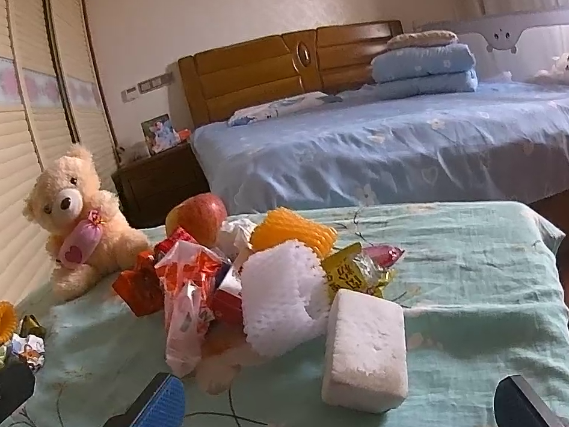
(1) Does moving the green flowered cloth at (450,277) to where the white foam block at (364,359) is mean moving it farther from the camera or closer to the camera?
Solution: closer
(2) The white foam block at (364,359) stays where it is. Does the green flowered cloth at (450,277) need to be moved left or right to reach it?
Solution: left
(3) To end up at the yellow wrapper, should the green flowered cloth at (450,277) be nudged left or right?
Solution: left
(4) Is the white foam block at (364,359) under 7.1 centimeters wide?
Solution: yes
(5) Vertically in the frame, which direction is the white foam block at (364,359) from the green flowered cloth at (450,277): down or up?
Solution: down
(6) On screen, must the white foam block at (364,359) move down or up to reach the yellow wrapper?
Solution: up
